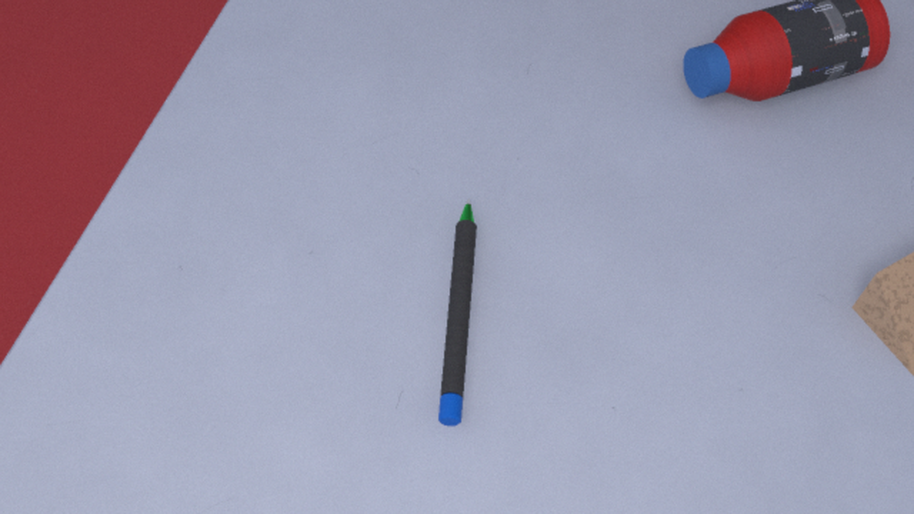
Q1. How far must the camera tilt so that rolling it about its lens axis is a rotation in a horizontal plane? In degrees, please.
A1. 34°

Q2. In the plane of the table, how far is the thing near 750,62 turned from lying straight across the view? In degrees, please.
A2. 23°

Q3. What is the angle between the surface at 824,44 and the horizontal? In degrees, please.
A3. 45°

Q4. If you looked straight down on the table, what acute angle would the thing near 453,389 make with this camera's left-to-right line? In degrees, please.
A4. 86°

